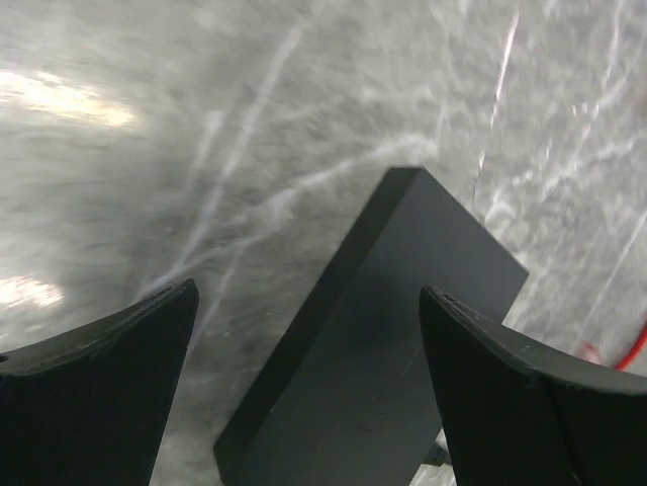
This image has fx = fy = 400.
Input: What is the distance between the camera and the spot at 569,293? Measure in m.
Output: It's roughly 0.281 m from the lens.
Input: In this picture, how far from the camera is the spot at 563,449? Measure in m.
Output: 0.062 m, roughly.
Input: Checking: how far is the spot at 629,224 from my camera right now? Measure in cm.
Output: Around 29.9 cm.
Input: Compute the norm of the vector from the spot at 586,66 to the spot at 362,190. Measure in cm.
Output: That's roughly 18.0 cm.
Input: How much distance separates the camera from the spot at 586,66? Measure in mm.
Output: Depth: 248 mm.
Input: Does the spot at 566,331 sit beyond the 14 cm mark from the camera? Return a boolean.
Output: true
